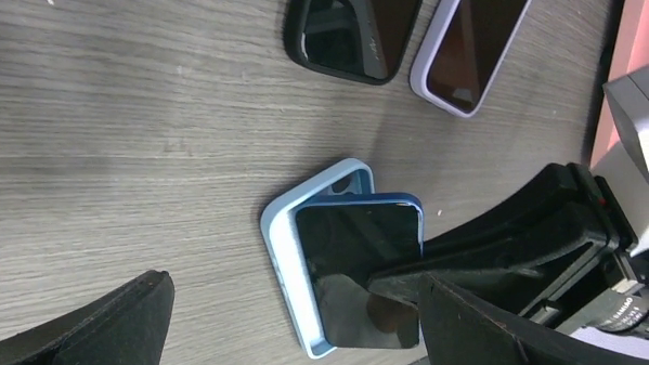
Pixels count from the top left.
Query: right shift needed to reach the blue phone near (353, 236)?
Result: yes
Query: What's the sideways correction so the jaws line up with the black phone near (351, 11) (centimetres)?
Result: right 2.7 centimetres
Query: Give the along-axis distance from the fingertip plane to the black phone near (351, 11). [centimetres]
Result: 12.4 centimetres
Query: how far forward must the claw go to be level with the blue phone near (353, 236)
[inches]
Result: 2.7 inches
